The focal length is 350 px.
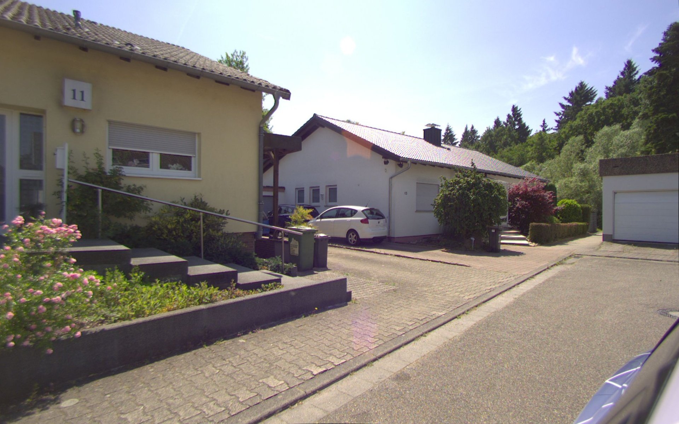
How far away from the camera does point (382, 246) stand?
13696 millimetres

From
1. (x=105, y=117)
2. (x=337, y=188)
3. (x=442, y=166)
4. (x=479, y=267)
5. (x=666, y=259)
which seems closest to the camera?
(x=105, y=117)

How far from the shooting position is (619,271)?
9.02m

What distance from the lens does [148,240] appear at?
6.09 meters

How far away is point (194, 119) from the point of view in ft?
24.4

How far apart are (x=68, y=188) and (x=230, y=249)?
9.08 ft

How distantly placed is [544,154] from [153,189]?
85.4 meters

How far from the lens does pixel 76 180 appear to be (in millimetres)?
5454

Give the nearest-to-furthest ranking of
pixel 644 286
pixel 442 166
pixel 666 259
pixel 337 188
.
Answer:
pixel 644 286, pixel 666 259, pixel 442 166, pixel 337 188

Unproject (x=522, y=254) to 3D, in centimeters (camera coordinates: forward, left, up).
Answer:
(1183, -632, -151)

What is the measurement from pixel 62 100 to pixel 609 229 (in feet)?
64.5

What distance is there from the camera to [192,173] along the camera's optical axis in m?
7.61

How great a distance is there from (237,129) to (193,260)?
3541 mm

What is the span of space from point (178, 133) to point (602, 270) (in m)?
10.6

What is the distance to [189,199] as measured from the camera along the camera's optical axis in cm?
734

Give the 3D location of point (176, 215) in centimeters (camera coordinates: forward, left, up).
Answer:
(681, 307, -14)

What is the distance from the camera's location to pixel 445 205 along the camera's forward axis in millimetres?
13728

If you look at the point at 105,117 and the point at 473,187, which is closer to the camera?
the point at 105,117

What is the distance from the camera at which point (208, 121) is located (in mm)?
7612

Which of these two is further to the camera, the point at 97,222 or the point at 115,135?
the point at 115,135

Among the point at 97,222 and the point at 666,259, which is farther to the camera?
the point at 666,259

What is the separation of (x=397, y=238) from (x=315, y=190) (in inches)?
249

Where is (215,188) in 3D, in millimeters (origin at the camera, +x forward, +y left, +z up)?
(7701, 2629, 410)
